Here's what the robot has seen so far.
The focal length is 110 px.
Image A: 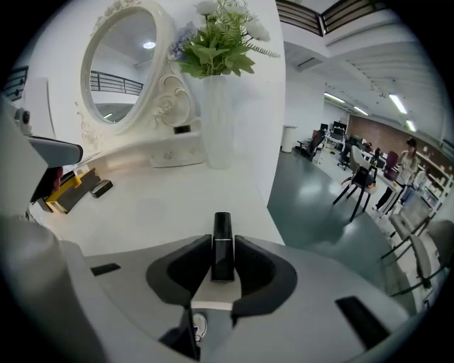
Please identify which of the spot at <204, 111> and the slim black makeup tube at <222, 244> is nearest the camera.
slim black makeup tube at <222, 244>

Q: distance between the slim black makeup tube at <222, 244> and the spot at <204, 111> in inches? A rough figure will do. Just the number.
9

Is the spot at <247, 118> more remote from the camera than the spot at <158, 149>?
Yes

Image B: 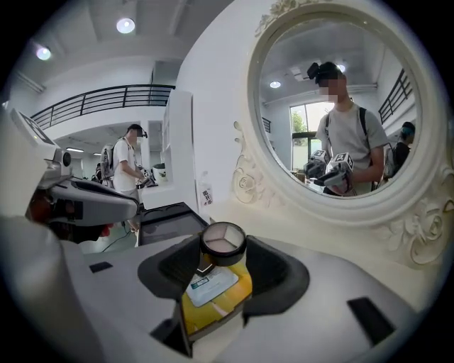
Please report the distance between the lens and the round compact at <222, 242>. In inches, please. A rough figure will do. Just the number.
4

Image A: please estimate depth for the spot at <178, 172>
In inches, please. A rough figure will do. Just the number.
11

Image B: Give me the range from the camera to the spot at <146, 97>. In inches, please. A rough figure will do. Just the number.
83

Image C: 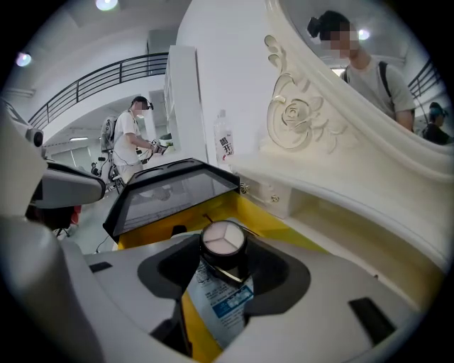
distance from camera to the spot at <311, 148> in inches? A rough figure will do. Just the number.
7

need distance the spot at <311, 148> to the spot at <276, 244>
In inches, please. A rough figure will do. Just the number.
9

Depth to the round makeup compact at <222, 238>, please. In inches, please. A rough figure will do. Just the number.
4

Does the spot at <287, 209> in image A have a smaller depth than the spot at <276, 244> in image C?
No

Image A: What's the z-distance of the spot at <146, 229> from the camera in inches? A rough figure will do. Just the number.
6

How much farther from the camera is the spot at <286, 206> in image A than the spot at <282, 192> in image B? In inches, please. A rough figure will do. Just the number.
38

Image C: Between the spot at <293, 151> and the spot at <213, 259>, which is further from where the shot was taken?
spot at <293, 151>

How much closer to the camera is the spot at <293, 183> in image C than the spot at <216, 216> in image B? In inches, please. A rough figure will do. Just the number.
8

